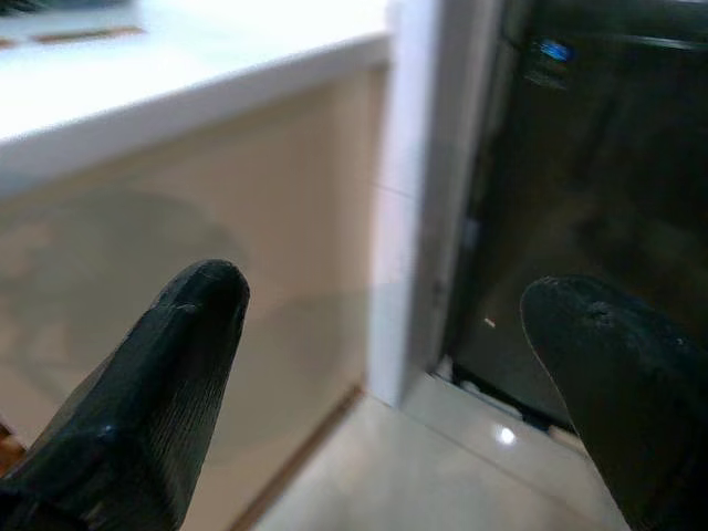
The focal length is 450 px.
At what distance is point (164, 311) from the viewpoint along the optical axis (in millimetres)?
74

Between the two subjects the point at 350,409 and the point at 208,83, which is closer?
the point at 208,83

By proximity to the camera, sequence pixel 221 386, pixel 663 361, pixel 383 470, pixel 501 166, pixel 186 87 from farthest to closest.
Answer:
pixel 383 470 > pixel 501 166 > pixel 186 87 > pixel 221 386 > pixel 663 361

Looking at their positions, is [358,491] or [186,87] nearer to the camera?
[186,87]

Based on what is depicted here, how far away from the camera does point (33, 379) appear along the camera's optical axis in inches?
14.77

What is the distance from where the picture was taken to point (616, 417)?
0.072 m

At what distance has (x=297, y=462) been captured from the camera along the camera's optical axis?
928 millimetres

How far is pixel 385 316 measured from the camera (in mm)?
858

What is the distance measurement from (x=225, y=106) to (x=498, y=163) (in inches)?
19.57

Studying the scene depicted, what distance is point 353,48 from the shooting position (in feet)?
1.713

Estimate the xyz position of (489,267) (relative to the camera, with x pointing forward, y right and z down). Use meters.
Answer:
(0.848, 0.255, 0.015)

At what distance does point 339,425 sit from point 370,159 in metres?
0.620

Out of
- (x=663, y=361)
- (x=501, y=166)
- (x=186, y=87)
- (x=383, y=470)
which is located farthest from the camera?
(x=383, y=470)

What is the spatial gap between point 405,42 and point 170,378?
1.946ft

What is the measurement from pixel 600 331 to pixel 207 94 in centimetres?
39.2

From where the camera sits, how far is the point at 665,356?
6.6 centimetres

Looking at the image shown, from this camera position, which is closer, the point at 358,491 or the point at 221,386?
the point at 221,386

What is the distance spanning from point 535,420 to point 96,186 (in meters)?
0.966

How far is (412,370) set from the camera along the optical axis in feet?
3.189

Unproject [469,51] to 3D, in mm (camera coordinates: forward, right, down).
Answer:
(607, 156, -282)

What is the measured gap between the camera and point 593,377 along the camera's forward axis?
77 mm

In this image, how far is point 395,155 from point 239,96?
0.972 feet

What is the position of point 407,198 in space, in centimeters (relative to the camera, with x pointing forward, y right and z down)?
(69.6, 8.2, -9.4)
